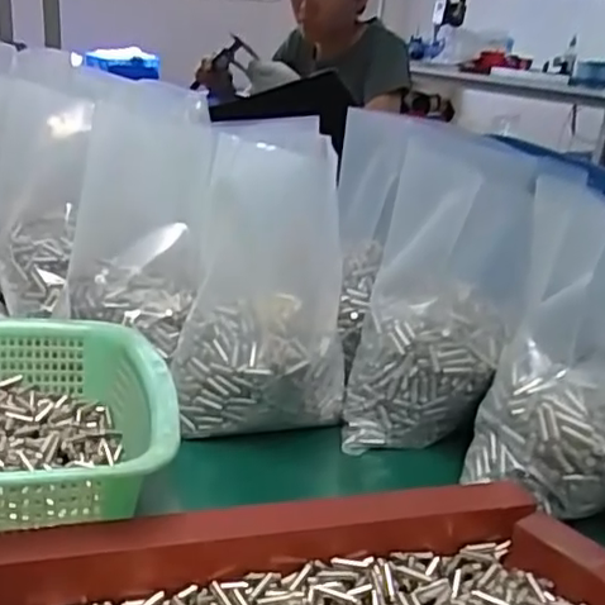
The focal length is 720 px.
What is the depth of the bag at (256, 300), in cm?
56.4
